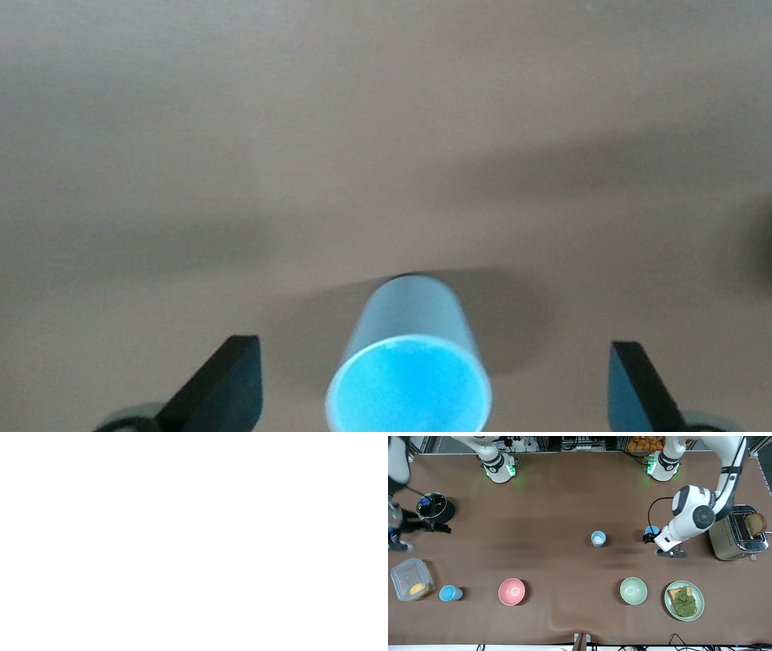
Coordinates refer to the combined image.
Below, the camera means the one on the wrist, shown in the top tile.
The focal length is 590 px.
1. To aim at the blue cup @ (409, 396), where should the TCP go, across and up or down?
2.6 centimeters left, 9.0 centimeters down
2. Tell me whether the jaws would still fall short of the blue cup @ (409, 396) once pushed 8.6 centimeters along their axis. Write 1 for yes and 0 for no.
1
